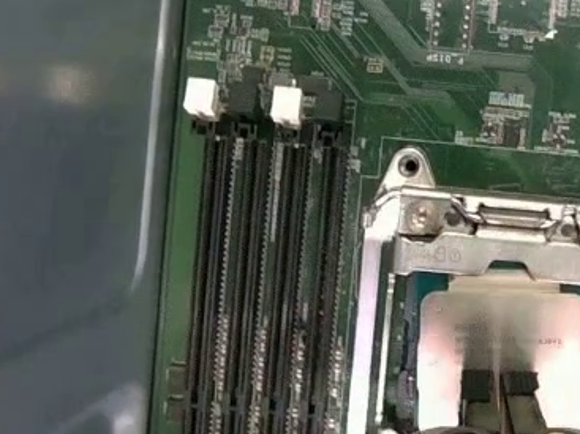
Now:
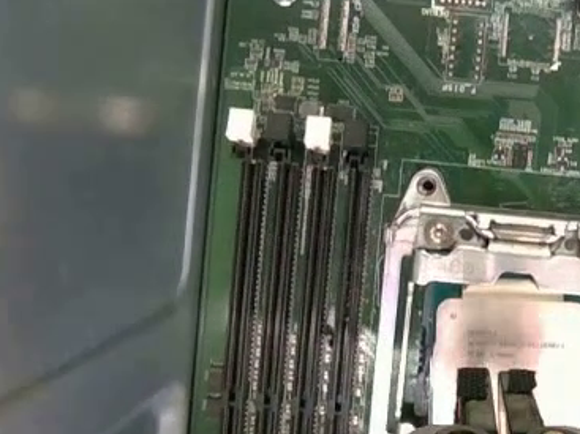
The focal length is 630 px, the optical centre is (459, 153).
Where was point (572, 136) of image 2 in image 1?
[569, 111]
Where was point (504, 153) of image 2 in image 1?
[495, 130]
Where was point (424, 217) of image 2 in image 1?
[406, 199]
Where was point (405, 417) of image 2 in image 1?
[386, 420]
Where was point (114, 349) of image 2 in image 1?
[51, 346]
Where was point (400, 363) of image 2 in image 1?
[380, 361]
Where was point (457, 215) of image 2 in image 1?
[442, 198]
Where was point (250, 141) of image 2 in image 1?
[211, 114]
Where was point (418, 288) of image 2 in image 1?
[399, 278]
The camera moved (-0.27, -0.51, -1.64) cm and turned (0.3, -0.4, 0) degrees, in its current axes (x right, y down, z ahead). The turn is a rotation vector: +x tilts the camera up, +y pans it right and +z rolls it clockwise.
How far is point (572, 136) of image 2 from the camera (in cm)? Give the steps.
Same point in image 1: (569, 111)
Lens distortion: small
With the camera's turn undone = (569, 111) rotated by (-0.3, 0.4, 0) degrees = (574, 114)
Parallax in y = 114 - 136 = -22 px
Pixels from centre = 114 - 153 = -39 px
Depth = (focal length · move down - pixels from centre · move ahead) / parallax = (630 · (-0.51) - (-39) · (-1.64)) / (-22) = (-321.3 - 63.96) / (-22) = -385.26 / (-22) = 17.5 cm
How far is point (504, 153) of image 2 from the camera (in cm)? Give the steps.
Same point in image 1: (495, 130)
Lens distortion: small
With the camera's turn undone = (495, 130) rotated by (-0.3, 0.4, 0) degrees = (499, 133)
Parallax in y = 133 - 153 = -20 px
Pixels from centre = 133 - 153 = -20 px
Depth = (focal length · move down - pixels from centre · move ahead) / parallax = (630 · (-0.51) - (-20) · (-1.64)) / (-20) = (-321.3 - 32.8) / (-20) = -354.1 / (-20) = 17.7 cm
